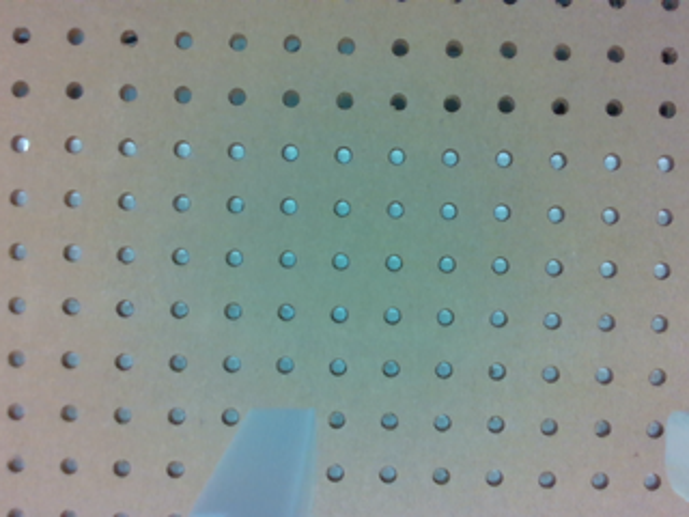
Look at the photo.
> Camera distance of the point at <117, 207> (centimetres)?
roughly 31.5 cm
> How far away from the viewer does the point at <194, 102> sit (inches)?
roughly 12.4 in
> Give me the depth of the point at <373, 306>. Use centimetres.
roughly 31.6 cm
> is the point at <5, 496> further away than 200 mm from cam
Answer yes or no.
yes
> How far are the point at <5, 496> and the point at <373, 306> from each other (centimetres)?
roughly 19.9 cm
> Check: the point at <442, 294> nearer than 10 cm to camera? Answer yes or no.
no
